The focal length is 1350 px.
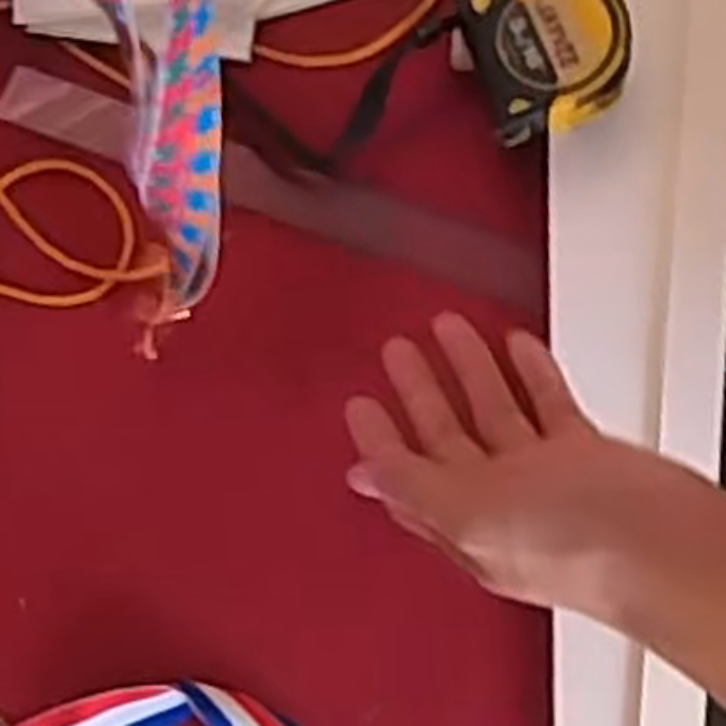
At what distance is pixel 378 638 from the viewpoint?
0.542 metres

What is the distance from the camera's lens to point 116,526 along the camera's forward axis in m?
0.547

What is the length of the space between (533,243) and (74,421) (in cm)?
21.0

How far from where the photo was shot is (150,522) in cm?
54.9

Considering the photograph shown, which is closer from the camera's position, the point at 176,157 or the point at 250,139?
the point at 176,157

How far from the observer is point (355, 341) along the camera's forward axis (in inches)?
22.97

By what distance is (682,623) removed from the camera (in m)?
0.417

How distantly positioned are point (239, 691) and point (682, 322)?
0.243 m

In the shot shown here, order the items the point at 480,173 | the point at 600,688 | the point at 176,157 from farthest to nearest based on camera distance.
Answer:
the point at 480,173 → the point at 600,688 → the point at 176,157

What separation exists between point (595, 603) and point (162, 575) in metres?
0.186

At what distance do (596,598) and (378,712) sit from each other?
0.131 metres

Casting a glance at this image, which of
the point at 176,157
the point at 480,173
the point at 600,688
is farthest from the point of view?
the point at 480,173

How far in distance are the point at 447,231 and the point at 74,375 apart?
0.172m

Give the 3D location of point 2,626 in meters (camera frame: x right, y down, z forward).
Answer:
(-0.145, 0.106, 0.531)

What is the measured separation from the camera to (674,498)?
1.500 ft

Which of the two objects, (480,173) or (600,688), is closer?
(600,688)

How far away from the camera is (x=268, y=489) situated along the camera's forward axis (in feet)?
1.841

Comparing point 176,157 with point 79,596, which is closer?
point 176,157

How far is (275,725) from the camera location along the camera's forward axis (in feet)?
1.698

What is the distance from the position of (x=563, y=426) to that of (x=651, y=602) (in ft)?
0.367

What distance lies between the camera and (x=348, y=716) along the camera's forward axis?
0.530m

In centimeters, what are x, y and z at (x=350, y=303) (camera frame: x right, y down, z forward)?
(-0.6, -2.5, 58.6)

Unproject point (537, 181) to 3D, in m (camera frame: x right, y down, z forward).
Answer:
(0.074, -0.078, 0.597)
